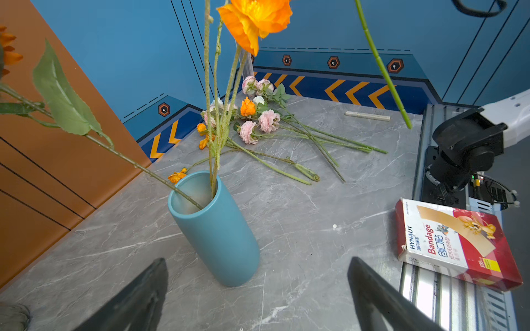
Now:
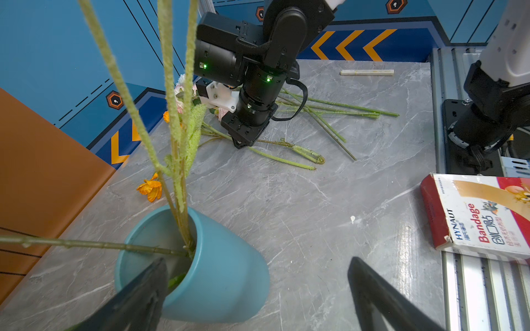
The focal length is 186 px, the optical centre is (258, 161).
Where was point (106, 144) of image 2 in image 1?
[150, 141]
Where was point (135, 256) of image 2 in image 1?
[178, 197]
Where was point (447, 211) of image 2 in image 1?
[407, 227]
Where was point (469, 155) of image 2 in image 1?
[439, 191]
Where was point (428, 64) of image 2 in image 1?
[421, 116]
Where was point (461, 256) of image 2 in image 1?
[419, 268]
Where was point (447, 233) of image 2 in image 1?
[404, 243]
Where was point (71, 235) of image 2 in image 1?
[110, 205]
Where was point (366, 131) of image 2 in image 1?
[358, 161]
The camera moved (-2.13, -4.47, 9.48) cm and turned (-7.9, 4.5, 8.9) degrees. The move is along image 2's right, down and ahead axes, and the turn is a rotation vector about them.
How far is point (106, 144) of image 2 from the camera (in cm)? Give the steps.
Same point in image 1: (150, 141)
Lens distortion: small
With the camera's turn undone = (150, 141) rotated by (7.9, -4.5, -8.9) degrees = (123, 132)
Shift in x = 123 - 106 = 17 px
Pixels from centre = 123 - 258 = -135 px
Depth = (focal length · move right - pixels from centre · move ahead) / shift = (186 · (-2.13) - (-135) · 9.48) / 17 = (-396.18 - (-1279.8)) / 17 = 883.62 / 17 = 52.0 cm
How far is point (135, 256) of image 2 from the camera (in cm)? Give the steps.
Same point in image 1: (178, 197)
Lens distortion: small, but non-square pixels can throw off triangulation
Estimated depth ≈ 15.3 cm
